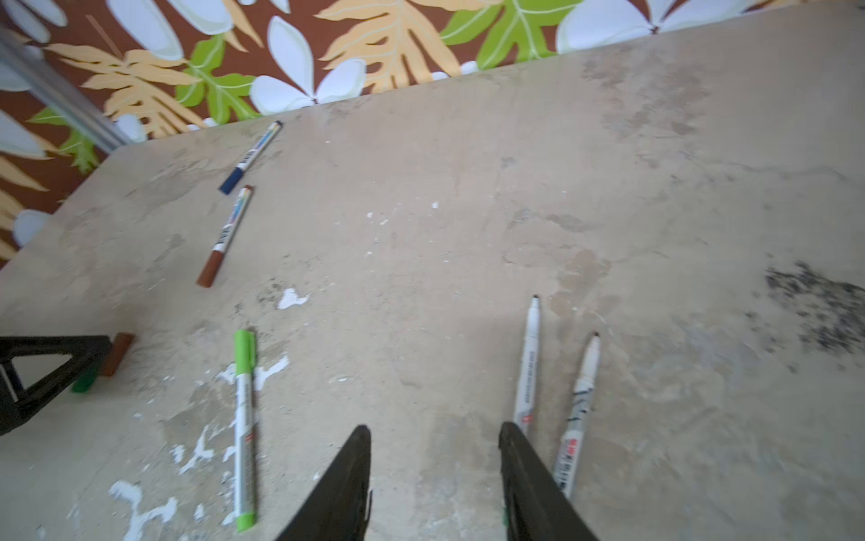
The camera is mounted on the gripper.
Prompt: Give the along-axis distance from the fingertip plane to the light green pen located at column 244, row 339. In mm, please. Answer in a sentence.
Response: The forward offset of the light green pen located at column 244, row 339 from the gripper's fingertips along the gripper's pointing direction is 152 millimeters.

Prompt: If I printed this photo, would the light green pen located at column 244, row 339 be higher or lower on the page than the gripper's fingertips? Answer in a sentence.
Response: In the photo, the light green pen located at column 244, row 339 appears higher than the gripper's fingertips.

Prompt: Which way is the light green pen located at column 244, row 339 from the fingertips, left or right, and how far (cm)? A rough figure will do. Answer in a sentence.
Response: The lateral move that lines the hand up with the light green pen located at column 244, row 339 is 16 centimeters to the left.

